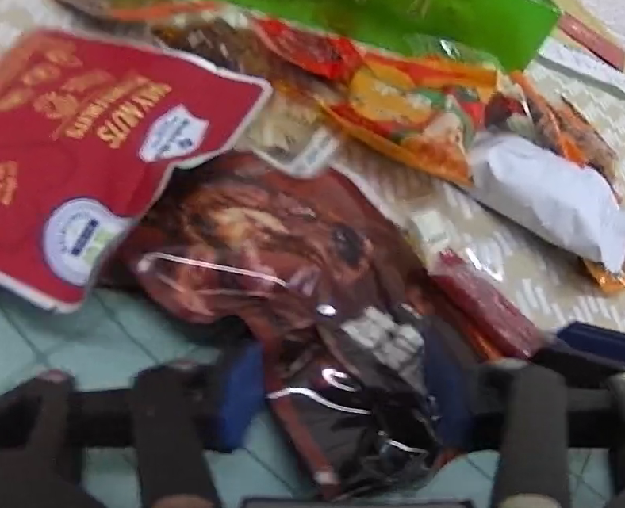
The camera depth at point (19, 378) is 145 mm.
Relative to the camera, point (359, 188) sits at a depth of 226 mm.
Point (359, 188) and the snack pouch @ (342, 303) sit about 62 mm from each other.
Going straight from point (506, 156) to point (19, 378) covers 227 mm.
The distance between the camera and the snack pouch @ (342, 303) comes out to 180 mm.
